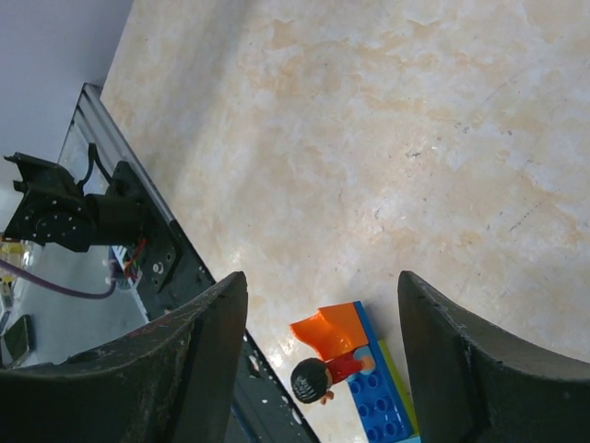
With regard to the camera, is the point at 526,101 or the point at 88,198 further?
the point at 88,198

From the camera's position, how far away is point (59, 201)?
16.76 inches

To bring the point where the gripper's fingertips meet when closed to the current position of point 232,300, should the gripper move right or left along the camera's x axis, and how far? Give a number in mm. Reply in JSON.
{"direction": "left", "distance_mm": 29}

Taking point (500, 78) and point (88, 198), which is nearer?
point (500, 78)

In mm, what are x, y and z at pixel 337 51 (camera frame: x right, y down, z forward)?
(37, -144, 335)

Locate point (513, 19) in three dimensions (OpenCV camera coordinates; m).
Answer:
(0.138, -0.128, 0.239)

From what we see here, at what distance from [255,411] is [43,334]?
22.34 inches

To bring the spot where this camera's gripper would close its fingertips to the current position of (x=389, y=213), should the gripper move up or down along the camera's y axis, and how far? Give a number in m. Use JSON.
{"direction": "up", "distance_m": 0.027}

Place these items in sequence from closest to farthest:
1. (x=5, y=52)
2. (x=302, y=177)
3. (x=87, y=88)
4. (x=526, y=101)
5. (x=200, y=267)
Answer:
(x=526, y=101), (x=302, y=177), (x=200, y=267), (x=5, y=52), (x=87, y=88)

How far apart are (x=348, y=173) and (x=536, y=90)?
0.145 metres

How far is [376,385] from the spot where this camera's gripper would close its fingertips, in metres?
0.157

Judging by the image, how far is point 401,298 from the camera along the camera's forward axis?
141mm

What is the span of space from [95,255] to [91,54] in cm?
32.2

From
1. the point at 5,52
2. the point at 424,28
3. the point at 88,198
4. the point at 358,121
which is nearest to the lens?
the point at 424,28

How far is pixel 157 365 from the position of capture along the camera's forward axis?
2.87 inches

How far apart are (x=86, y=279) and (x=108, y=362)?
65.1cm

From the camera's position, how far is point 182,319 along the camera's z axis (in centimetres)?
9.9

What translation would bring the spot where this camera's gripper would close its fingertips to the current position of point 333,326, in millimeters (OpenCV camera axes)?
(15, 48, 115)

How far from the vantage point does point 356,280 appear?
0.311 meters

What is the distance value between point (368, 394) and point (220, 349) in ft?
0.644

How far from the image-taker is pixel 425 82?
279 millimetres

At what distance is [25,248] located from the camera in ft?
2.706

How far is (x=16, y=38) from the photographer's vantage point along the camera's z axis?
23.86 inches

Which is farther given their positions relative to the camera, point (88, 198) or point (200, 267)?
point (88, 198)

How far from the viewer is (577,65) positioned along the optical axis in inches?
8.41

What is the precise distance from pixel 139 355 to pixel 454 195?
233mm

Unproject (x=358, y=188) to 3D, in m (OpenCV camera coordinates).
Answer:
(0.051, -0.026, 0.314)
